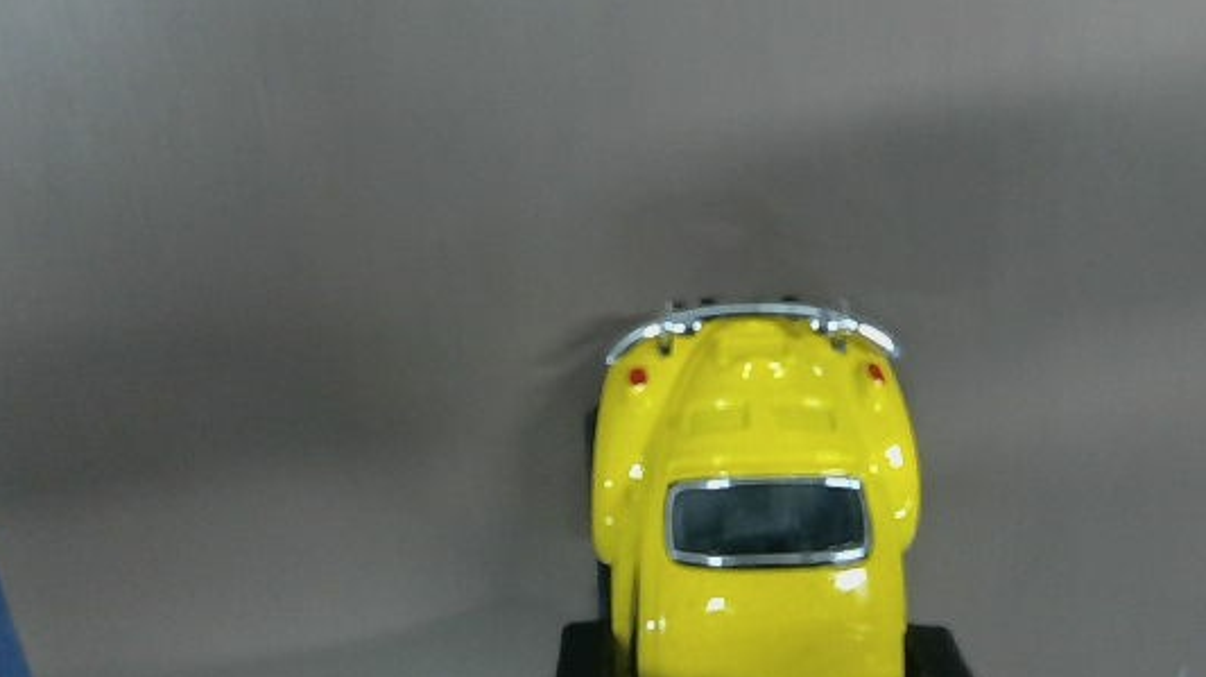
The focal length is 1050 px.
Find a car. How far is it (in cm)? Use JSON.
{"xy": [752, 472], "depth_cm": 13.8}
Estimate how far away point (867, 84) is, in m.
0.154
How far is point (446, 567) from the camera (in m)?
0.168
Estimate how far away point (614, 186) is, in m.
0.155
